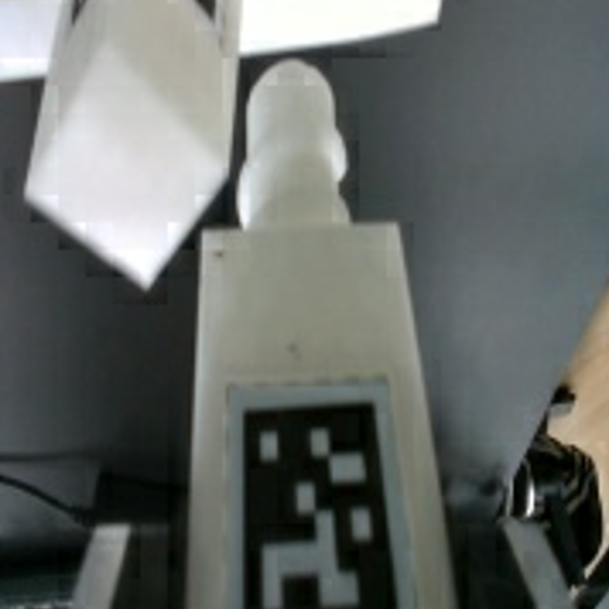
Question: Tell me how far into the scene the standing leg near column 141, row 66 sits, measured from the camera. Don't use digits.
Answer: five inches

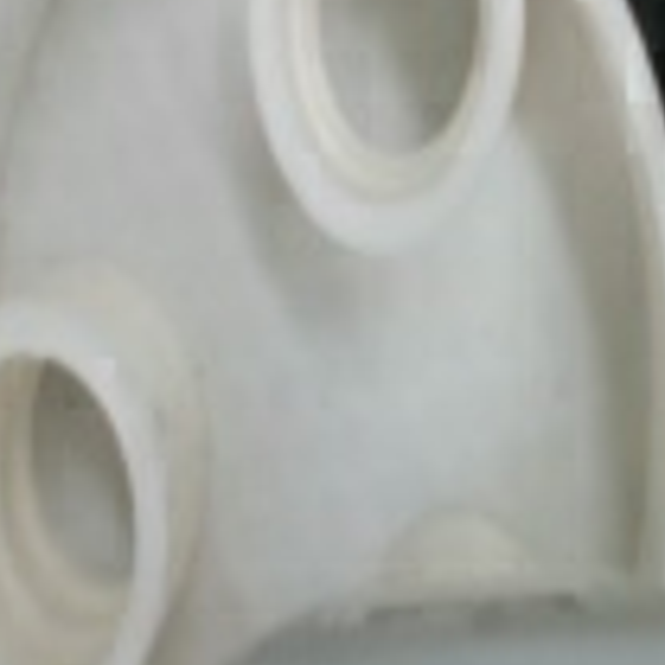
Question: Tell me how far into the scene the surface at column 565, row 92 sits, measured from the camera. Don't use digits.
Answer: five inches

